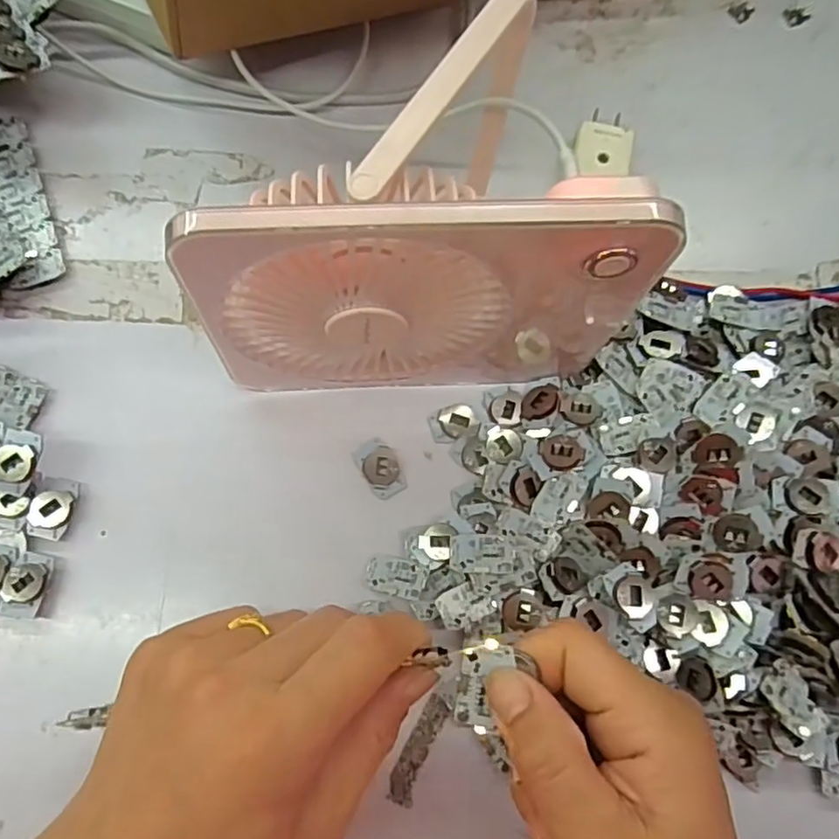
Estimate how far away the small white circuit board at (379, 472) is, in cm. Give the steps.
Edges: (366, 441), (396, 494)
Real span ≈ 3.1 cm
Span in the image = √((396 - 366)² + (494 - 441)²) = 61 px
Focal length ≈ 620 px
Depth = focal length · real span / span in the image = 620 · 3.1 / 61 = 31.5 cm
